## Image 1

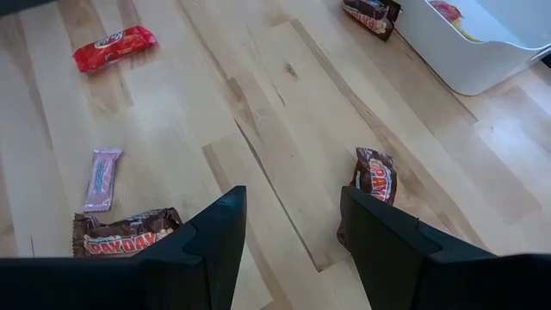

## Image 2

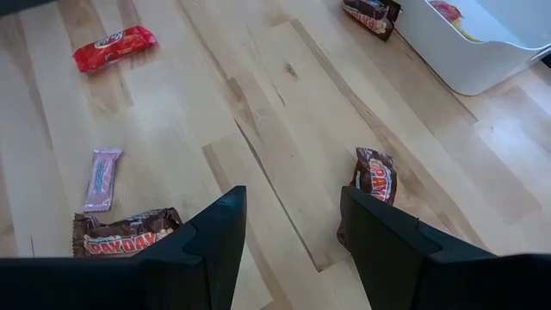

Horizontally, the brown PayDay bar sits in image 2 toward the left.
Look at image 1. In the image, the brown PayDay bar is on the left.
